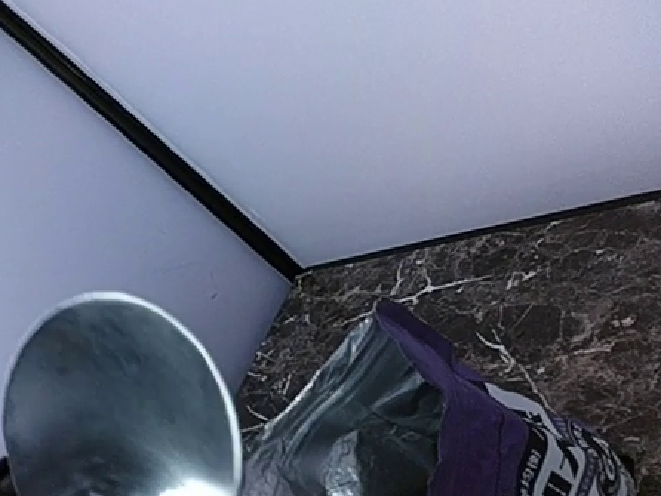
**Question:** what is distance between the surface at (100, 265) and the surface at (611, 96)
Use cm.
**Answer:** 80 cm.

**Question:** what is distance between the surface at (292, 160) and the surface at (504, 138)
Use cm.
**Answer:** 34 cm.

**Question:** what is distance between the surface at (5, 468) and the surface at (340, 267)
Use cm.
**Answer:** 77 cm.

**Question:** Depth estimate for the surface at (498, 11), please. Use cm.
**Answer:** 49 cm.

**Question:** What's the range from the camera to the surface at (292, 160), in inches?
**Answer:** 32 in.

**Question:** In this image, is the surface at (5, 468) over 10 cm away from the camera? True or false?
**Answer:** True.

